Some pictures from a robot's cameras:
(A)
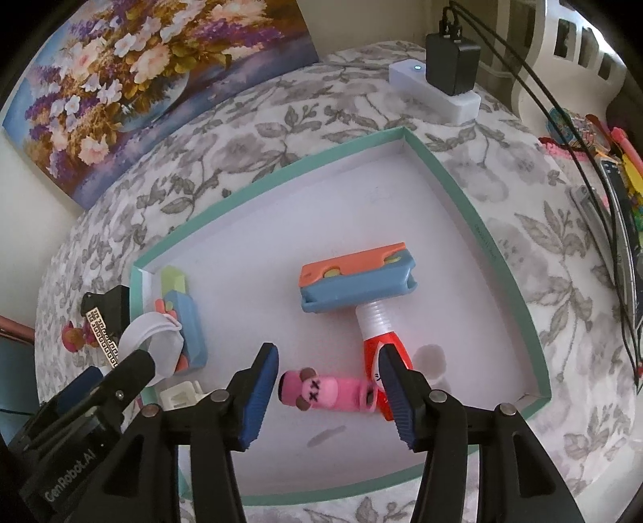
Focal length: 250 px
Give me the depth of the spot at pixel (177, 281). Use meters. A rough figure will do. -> 0.19 m
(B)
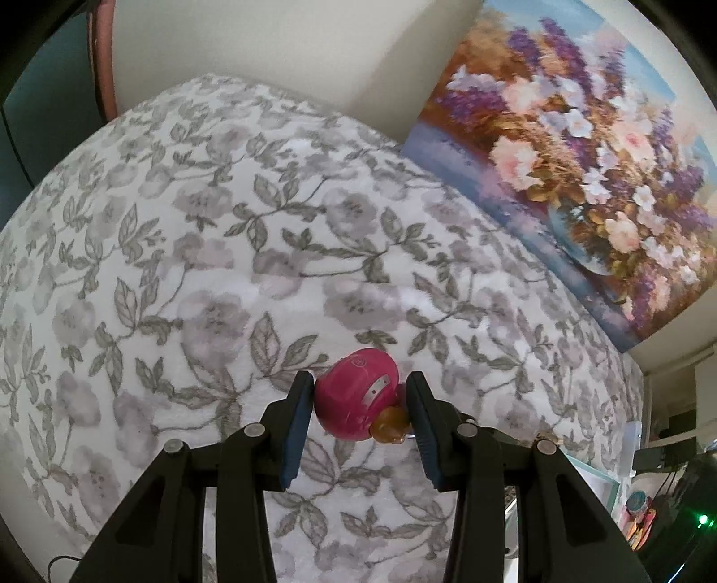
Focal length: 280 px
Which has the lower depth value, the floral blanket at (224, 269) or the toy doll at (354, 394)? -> The toy doll
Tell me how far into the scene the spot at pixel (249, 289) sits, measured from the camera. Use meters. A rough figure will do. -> 0.22 m
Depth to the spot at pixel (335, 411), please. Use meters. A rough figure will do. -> 0.10 m
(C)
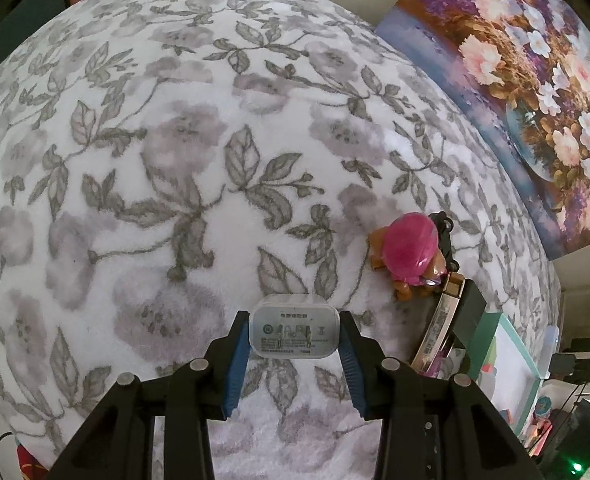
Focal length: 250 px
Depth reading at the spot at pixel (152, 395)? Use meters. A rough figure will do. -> 0.06 m
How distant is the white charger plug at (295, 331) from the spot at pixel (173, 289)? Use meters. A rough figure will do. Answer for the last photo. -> 0.08 m
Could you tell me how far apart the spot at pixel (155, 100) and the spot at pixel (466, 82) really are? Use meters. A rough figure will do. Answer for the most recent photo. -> 0.41 m
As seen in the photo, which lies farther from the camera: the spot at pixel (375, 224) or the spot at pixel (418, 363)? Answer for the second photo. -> The spot at pixel (375, 224)
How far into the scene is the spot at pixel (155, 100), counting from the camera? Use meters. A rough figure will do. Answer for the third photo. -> 0.15 m
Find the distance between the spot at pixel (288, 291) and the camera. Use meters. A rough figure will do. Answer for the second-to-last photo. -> 0.23 m
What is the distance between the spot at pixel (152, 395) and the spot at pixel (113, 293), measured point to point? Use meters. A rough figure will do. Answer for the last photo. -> 0.09 m
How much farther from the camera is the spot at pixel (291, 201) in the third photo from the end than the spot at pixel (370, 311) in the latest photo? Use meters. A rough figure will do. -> 0.03 m
